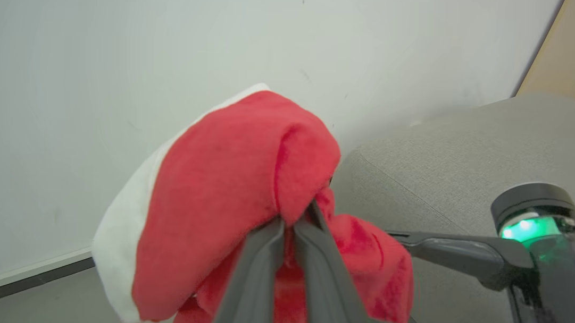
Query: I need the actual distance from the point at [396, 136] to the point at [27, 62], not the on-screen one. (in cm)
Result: 73.3 cm.
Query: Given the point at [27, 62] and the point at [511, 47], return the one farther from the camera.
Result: The point at [511, 47].
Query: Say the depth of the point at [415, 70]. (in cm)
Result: 91.3 cm.
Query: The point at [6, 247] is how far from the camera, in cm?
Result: 53.0 cm.
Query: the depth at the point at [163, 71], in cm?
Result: 52.7 cm.
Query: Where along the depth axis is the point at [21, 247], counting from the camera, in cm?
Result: 54.8 cm.
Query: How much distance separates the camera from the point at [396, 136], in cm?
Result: 62.5 cm.
